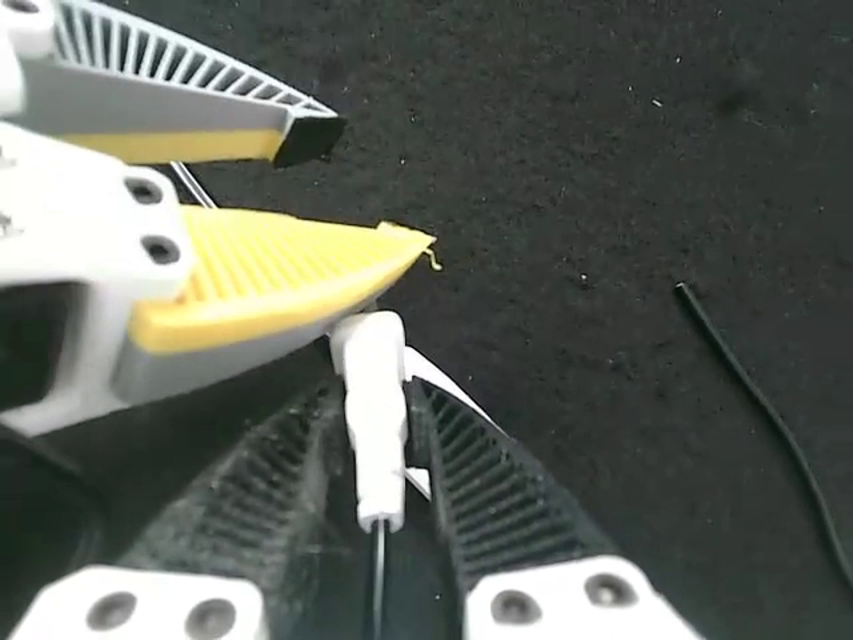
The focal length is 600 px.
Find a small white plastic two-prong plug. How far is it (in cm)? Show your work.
Position in the image: (368, 340)
Edge pixels: (367, 314), (372, 524)
Span in the image = sqrt((372 - 367)^2 + (524 - 314)^2) = 210 px
Actual span: about 4.1 cm
Depth = focal length * actual span / span in the image = 600 * 4.1 / 210 = 11.7 cm
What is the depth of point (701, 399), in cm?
21.5
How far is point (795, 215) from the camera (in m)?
0.240
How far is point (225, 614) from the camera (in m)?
0.074
